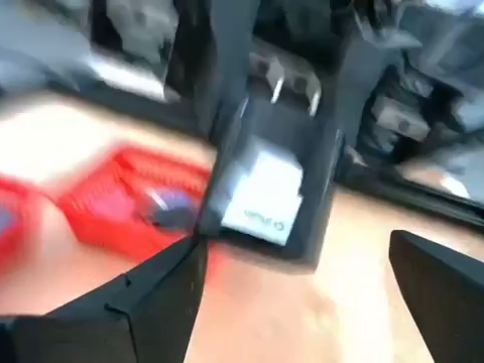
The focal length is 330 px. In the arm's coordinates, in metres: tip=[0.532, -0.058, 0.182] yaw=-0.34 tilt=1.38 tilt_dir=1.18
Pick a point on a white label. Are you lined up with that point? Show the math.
White label: at (264, 206)
Spot straight below the gripper: (298, 241)
Gap right in the picture ≈ -0.015 m
Gap up in the picture ≈ -0.001 m
Picture right, in the arm's axes = (cos(yaw), sin(yaw)) = (cos(-0.34), sin(-0.34)) = (0.943, -0.333)
Picture up, in the arm's axes = (-sin(yaw), cos(yaw)) = (0.333, 0.943)
Move = gap right × picture right + gap up × picture up = -0.015 × (0.943, -0.333) + (-0.001) × (0.333, 0.943) = (-0.014, 0.004) m
New position = tip + move = (0.532, -0.058) + (-0.014, 0.004) = (0.518, -0.054) m
Distance to move = √((-0.014)² + 0.004²) = 0.015 m
Lined up (within 0.02 m)? 0.015 < 0.02, so yes
